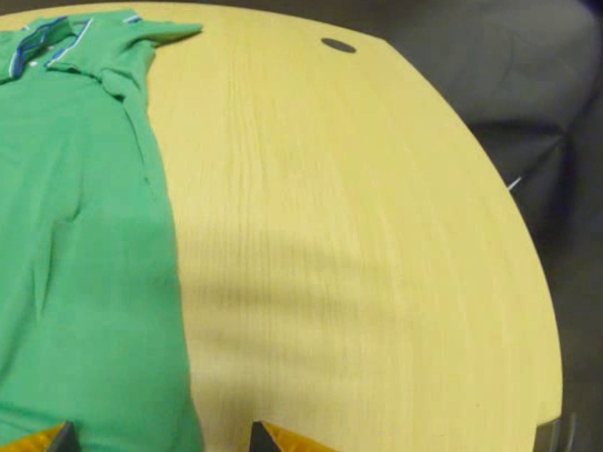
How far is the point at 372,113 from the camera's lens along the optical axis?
35.7 cm

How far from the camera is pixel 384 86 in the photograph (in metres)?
0.426

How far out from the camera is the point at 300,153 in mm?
271

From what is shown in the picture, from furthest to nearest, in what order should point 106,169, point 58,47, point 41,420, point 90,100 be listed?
1. point 58,47
2. point 90,100
3. point 106,169
4. point 41,420

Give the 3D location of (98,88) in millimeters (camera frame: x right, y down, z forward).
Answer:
(-162, -147, 255)

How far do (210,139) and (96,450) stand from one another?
0.236 meters

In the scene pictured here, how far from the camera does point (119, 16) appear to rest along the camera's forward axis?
37.9 cm

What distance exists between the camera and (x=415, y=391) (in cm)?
18.3

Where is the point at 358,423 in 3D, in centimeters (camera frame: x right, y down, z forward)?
(3.9, 11.2, 16.0)

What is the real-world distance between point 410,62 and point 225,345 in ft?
2.018

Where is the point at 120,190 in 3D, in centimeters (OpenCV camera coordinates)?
(-10.7, -2.7, 19.5)

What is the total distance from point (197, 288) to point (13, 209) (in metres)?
0.126

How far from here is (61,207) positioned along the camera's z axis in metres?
0.172

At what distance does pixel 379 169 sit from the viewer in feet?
0.962

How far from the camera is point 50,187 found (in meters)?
0.178

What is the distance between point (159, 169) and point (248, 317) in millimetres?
121

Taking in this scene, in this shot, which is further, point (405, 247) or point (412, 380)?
point (405, 247)

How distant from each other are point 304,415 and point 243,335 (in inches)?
2.23

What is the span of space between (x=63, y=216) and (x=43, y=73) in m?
0.217

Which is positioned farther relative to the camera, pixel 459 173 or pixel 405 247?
pixel 459 173

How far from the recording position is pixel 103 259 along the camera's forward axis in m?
0.163

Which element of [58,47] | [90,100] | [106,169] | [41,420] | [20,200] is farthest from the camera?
[58,47]

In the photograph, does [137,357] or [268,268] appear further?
[268,268]
